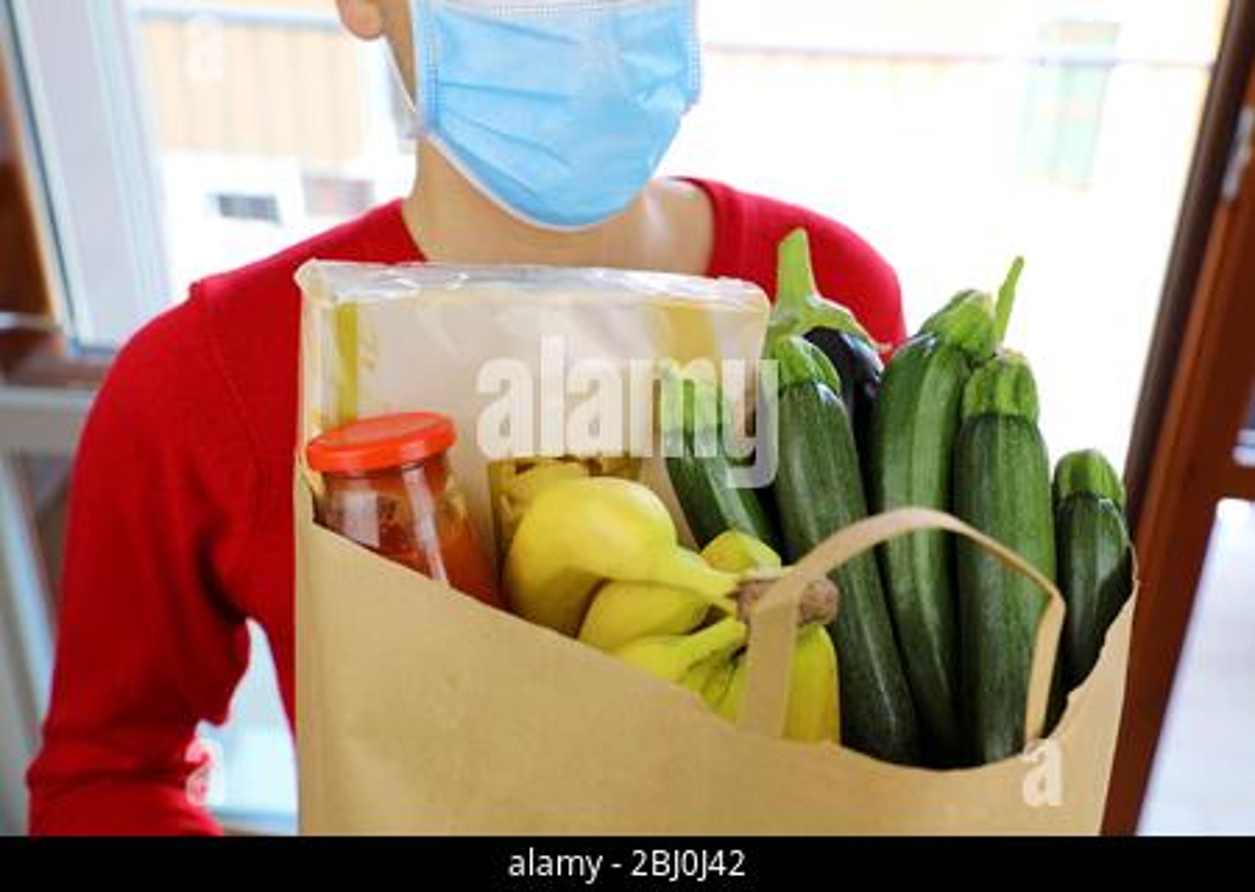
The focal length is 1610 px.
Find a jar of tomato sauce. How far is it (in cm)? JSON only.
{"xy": [402, 497], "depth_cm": 65.5}
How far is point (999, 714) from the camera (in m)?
0.66
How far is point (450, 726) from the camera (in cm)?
64.1
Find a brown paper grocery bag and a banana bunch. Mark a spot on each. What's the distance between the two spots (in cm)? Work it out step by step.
Brown paper grocery bag: pixel (614, 726), depth ≈ 61.9 cm
Banana bunch: pixel (659, 597), depth ≈ 66.1 cm
Offset in the image plane ≈ 4.9 cm
Depth offset = 66.1 - 61.9 = 4.2 cm
Total distance = √(offset in the image plane² + depth offset²) = √(4.9² + 4.2²) = 6.5 cm
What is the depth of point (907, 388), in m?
0.72
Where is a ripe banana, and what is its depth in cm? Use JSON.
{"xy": [598, 550], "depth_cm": 65.9}
